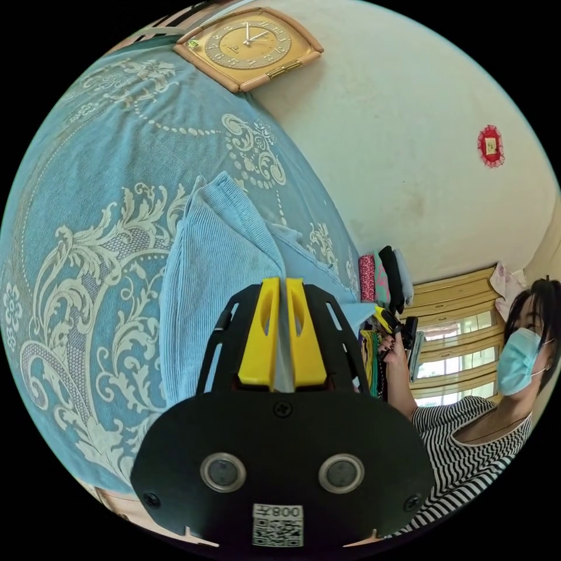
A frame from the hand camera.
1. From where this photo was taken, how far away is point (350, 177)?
28.2 in
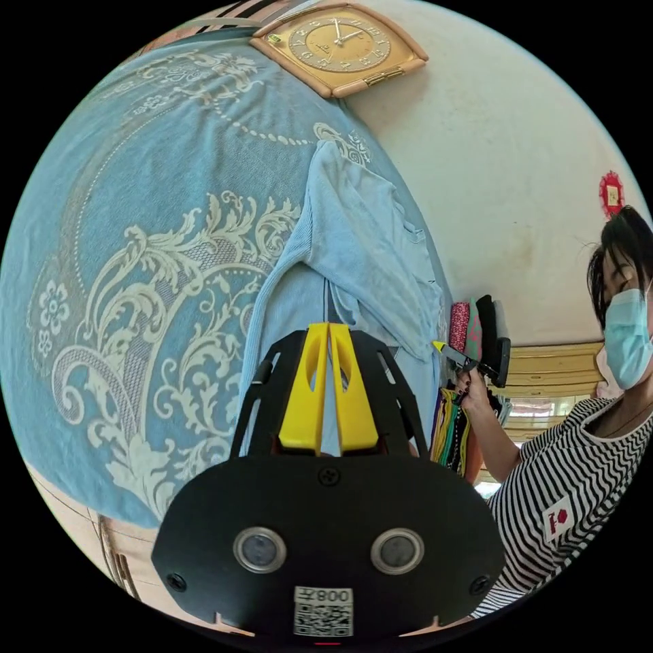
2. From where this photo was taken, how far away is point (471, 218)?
24.9 in
